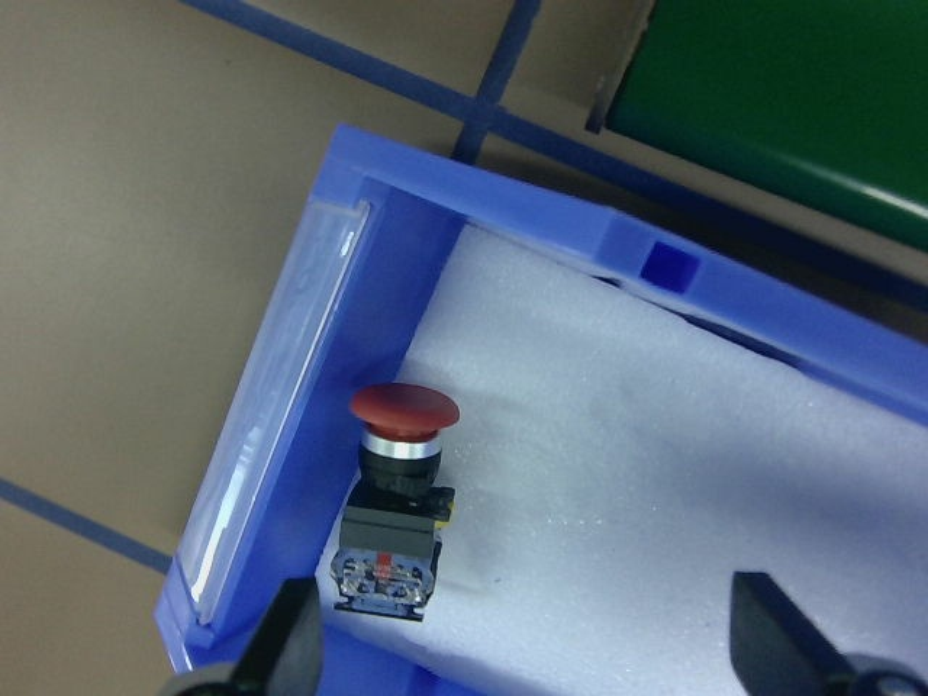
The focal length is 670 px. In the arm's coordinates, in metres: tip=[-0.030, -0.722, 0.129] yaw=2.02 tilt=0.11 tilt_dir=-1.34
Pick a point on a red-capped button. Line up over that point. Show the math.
Red-capped button: pixel (398, 412)
Spot straight below the gripper: (530, 472)
Gap right in the image ≈ -0.042 m
Gap up in the image ≈ 0.032 m
Image right, in the arm's axes = (cos(yaw), sin(yaw)) = (cos(2.02), sin(2.02)) = (-0.434, 0.901)
Image up, in the arm's axes = (-sin(yaw), cos(yaw)) = (-0.901, -0.434)
Move = gap right × image right + gap up × image up = -0.042 × (-0.434, 0.901) + 0.032 × (-0.901, -0.434) = (-0.011, -0.052) m
New position = tip + move = (-0.030, -0.722) + (-0.011, -0.052) = (-0.041, -0.774) m
Distance to move = √((-0.011)² + (-0.052)²) = 0.053 m
Lined up before moving (within 0.02 m)? 0.053 ≥ 0.02, so no
